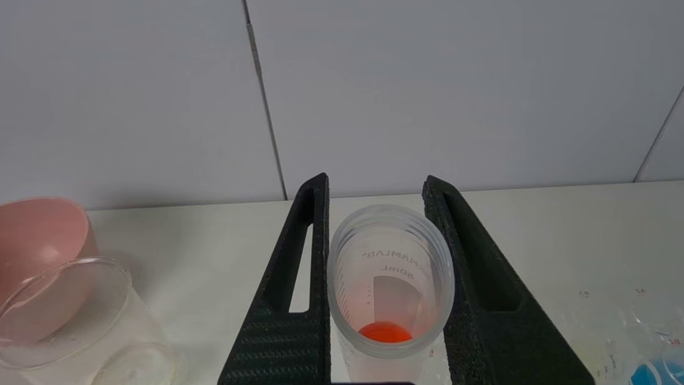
the point at (608, 19) z distance from camera: 34.3 cm.
depth to the point at (650, 201): 43.2 cm.
measured depth of the point at (41, 46): 35.3 cm.
the point at (99, 236) camera range: 44.7 cm.
the point at (156, 351) camera distance: 32.4 cm.
the point at (42, 150) z distance from camera: 42.2 cm.
